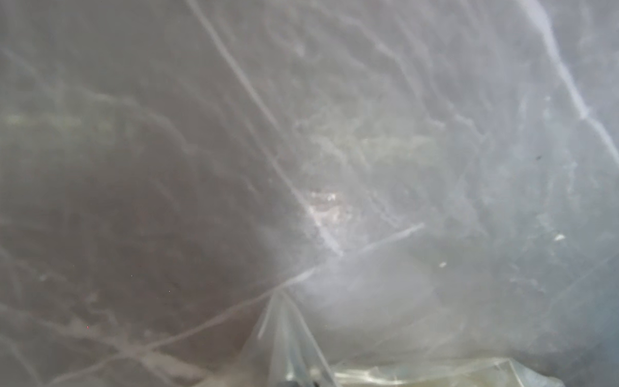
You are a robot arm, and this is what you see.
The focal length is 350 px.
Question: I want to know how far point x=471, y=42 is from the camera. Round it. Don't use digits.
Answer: seven centimetres

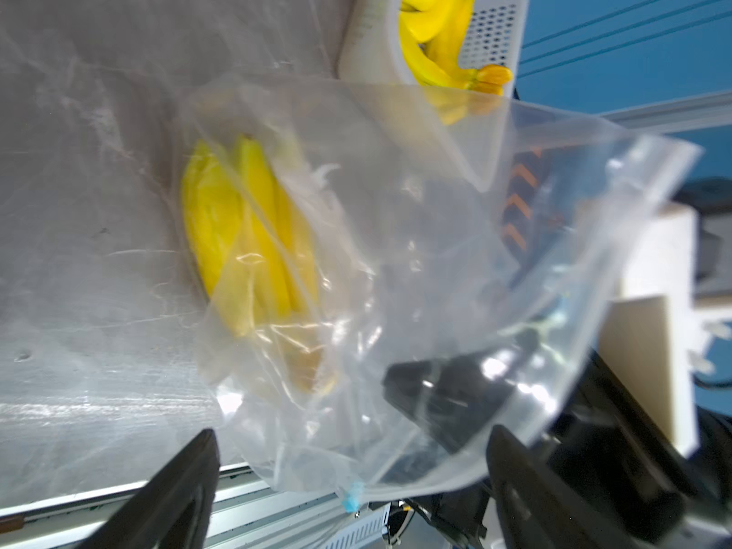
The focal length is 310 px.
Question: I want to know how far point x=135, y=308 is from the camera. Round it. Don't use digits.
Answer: twenty-one centimetres

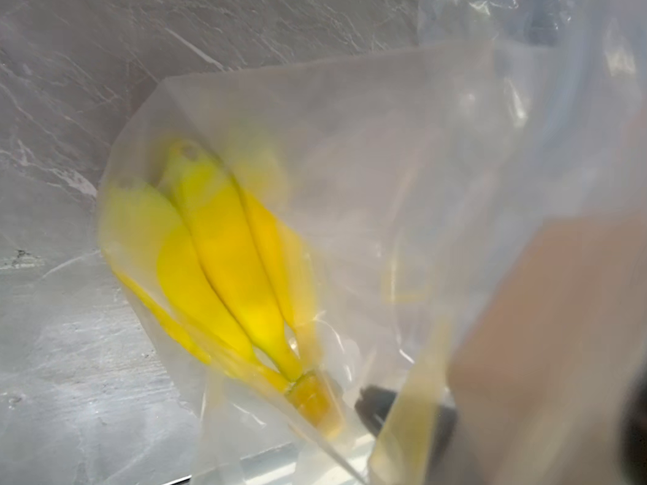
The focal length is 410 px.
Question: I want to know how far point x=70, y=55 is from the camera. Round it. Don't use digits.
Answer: twenty-six centimetres

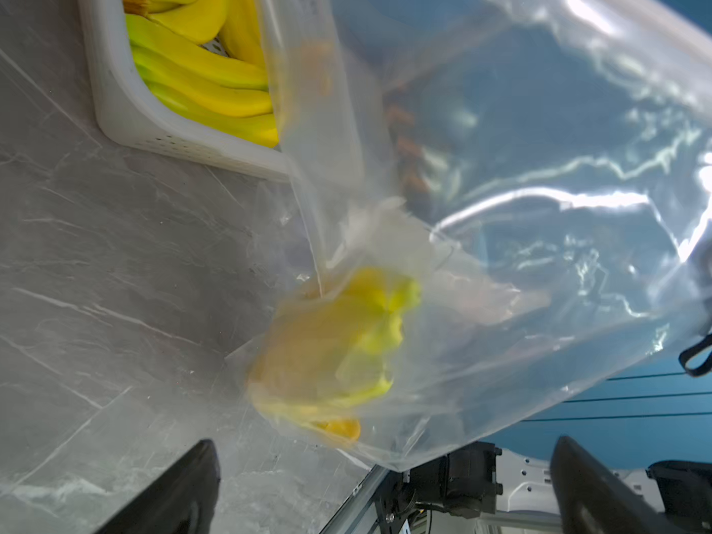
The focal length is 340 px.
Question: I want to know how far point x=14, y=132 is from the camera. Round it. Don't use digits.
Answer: twenty-four centimetres

